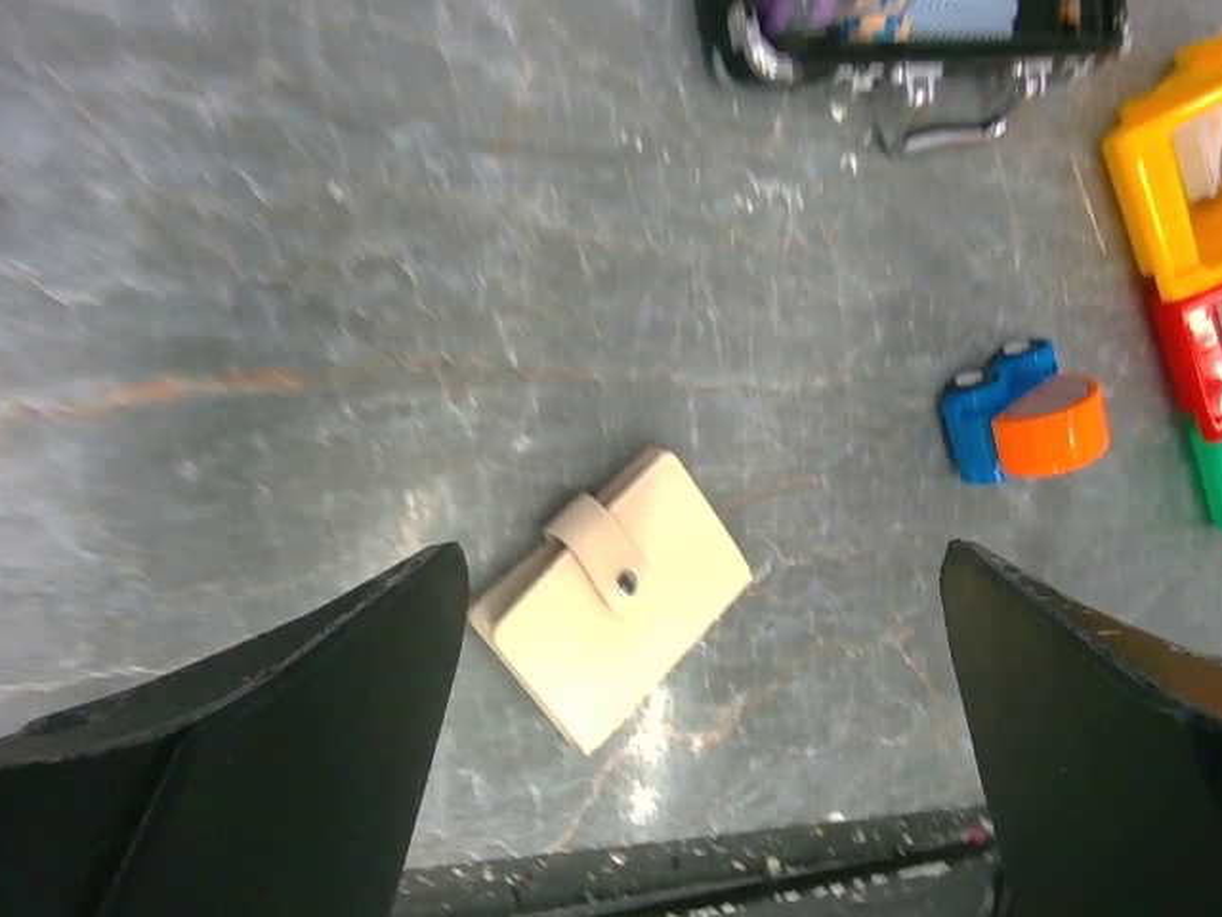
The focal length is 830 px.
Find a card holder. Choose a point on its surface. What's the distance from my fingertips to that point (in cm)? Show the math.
Where the fingertips would meet: at (702, 564), depth: about 14.9 cm
Card holder: at (590, 619), depth: about 31.4 cm
Forward = object depth - fingertip depth = 31.4 - 14.9 = 16.5 cm
Right of the fingertips: about -4.5 cm
Down from the fingertips: about 4.1 cm
Straight-line distance = sqrt(forward^2 + right^2 + down^2) = sqrt(16.5^2 + (-4.5)^2 + 4.1^2) = 17.6 cm
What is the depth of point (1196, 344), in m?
0.561
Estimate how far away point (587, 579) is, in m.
0.312
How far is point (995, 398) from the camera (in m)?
0.443
